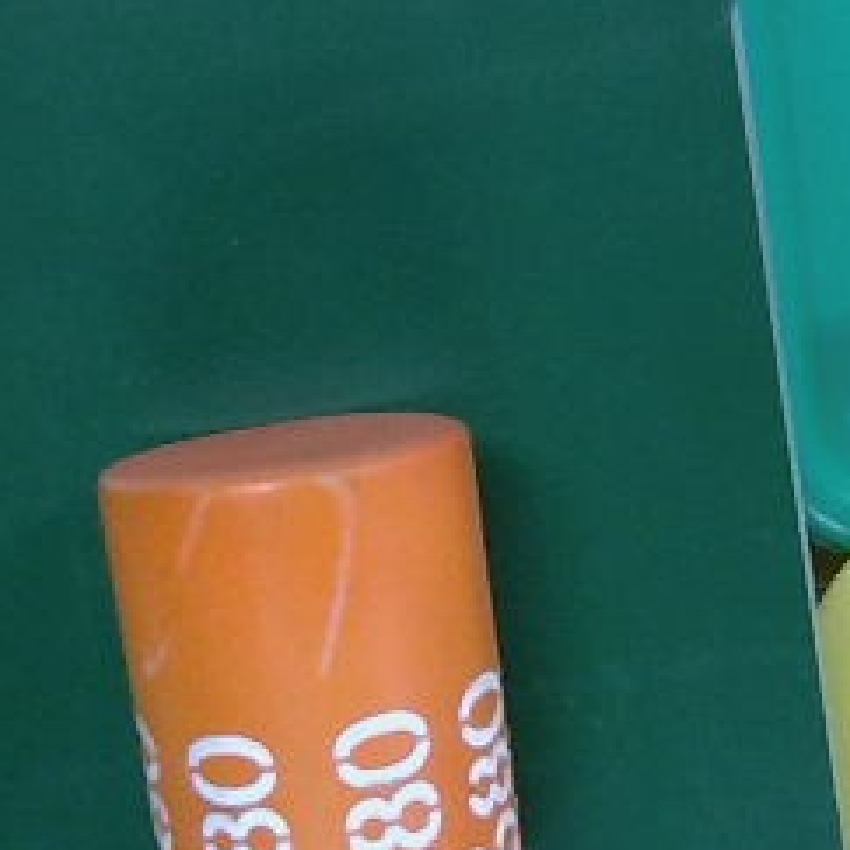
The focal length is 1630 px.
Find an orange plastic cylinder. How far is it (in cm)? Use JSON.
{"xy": [299, 561], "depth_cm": 17.8}
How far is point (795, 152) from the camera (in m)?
0.279
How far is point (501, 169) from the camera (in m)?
0.212
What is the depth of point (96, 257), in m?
0.211
